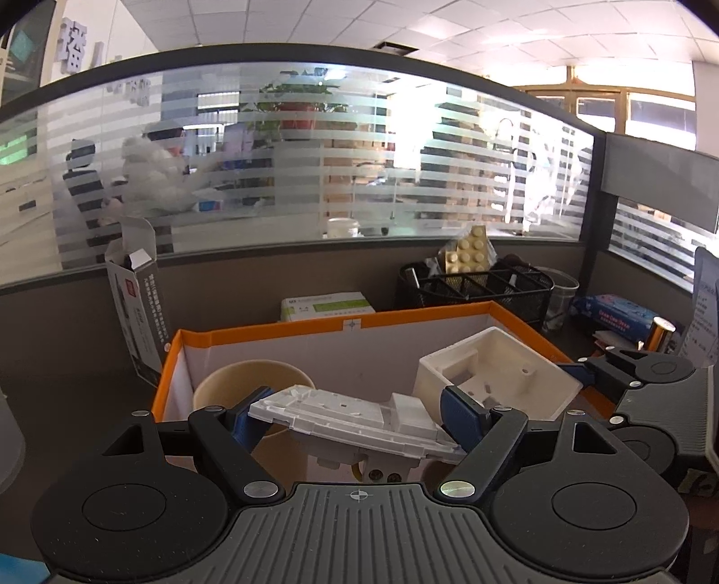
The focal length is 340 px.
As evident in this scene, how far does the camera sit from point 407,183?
36.2 cm

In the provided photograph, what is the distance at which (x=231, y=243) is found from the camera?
0.33 m

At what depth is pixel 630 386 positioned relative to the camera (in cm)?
13.8

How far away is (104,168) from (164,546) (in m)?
0.35

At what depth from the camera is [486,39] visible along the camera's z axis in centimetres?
279.2

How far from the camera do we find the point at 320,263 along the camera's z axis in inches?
14.37

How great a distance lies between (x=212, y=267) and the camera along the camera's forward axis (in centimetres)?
32.5

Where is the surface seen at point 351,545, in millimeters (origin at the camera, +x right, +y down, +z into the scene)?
(-2, 39, 45)

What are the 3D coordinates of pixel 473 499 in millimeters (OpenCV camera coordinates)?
(22, 38, 56)

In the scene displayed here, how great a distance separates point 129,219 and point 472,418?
1.054ft

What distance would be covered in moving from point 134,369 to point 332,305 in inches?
9.99

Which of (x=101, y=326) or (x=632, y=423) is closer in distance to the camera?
(x=632, y=423)

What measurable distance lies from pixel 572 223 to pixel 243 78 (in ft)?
1.76

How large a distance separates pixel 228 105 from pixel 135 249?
0.16 metres

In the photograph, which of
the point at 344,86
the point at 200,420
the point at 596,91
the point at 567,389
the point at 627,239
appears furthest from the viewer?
the point at 596,91

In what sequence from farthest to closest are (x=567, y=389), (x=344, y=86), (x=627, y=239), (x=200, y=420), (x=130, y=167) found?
(x=627, y=239) → (x=344, y=86) → (x=130, y=167) → (x=567, y=389) → (x=200, y=420)

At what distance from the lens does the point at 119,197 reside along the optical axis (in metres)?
0.26

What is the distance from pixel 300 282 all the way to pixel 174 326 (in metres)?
0.15

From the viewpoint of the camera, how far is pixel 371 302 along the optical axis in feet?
1.32

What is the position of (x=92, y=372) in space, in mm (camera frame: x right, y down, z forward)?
(-332, 78, 312)

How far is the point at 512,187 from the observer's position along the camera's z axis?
41.0 cm

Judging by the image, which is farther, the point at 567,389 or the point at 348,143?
the point at 348,143
